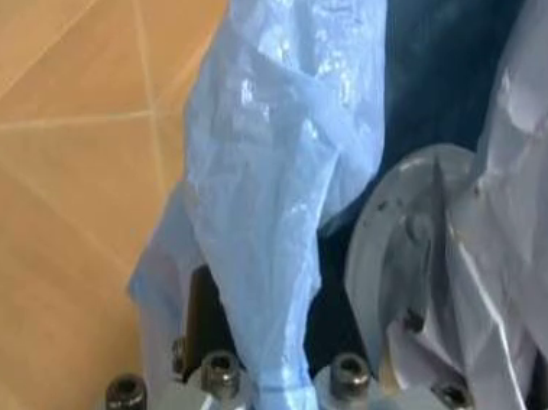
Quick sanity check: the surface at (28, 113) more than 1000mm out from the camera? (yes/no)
No

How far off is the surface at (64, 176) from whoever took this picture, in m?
About 0.516m

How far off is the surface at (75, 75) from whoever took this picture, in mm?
About 580mm

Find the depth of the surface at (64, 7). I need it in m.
About 0.620m

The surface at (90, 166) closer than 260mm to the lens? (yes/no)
No

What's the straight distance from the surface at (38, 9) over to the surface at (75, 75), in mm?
About 101mm

